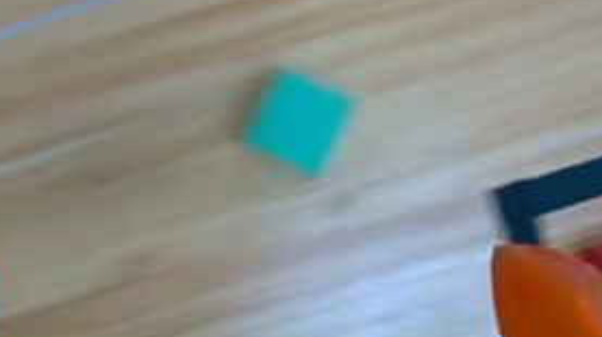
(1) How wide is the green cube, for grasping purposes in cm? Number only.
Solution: 4.0
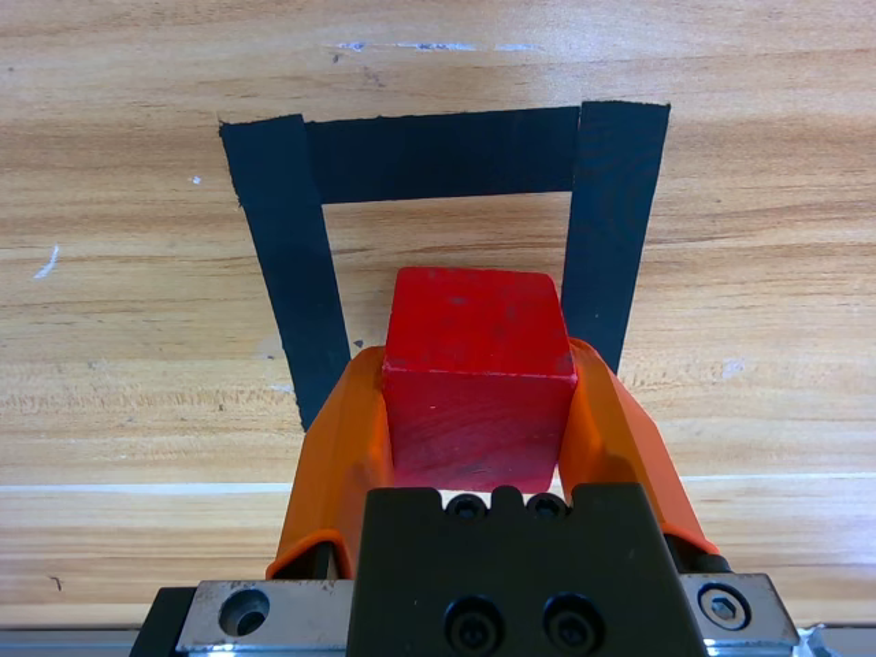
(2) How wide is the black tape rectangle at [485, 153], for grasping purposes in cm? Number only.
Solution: 1.9
